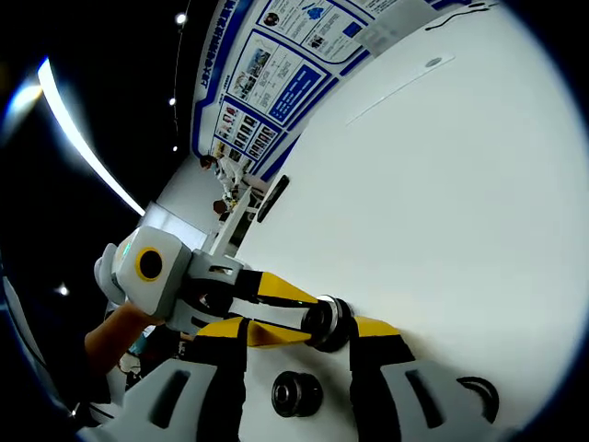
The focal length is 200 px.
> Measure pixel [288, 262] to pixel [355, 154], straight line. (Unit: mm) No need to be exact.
189 millimeters
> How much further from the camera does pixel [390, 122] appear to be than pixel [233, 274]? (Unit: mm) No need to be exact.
68 millimeters
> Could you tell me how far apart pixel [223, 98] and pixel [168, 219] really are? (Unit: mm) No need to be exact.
2723 millimeters
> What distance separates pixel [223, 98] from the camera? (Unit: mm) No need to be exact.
2210 millimeters
